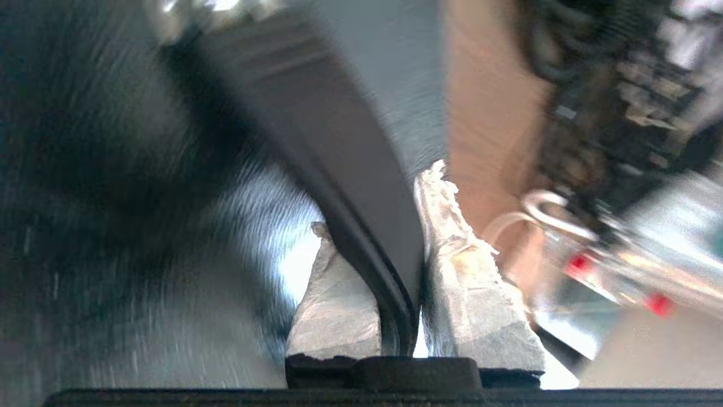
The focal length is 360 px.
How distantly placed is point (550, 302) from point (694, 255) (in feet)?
1.294

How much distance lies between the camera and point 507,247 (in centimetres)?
75.3

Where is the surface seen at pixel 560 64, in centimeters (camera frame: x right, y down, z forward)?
(34.1, -24.6, 63.4)

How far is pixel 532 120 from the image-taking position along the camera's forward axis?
65.9 centimetres

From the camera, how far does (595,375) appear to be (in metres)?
0.747

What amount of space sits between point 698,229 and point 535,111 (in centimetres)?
31.5

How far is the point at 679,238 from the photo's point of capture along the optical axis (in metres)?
0.581

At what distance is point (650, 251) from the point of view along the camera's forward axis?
0.590 metres

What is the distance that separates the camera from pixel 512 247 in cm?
76.1

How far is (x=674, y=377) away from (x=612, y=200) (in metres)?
0.409

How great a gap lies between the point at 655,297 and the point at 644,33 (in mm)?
484

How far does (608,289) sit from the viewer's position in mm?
715

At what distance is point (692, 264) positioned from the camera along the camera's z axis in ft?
1.838

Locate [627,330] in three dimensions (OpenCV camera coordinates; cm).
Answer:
(54.1, 25.7, 74.7)

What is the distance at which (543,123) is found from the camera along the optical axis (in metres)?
0.674

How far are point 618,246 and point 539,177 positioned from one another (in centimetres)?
18.4

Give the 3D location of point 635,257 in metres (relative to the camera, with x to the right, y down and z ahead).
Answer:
(0.449, 0.087, 0.603)

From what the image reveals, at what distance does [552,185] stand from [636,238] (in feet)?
0.612
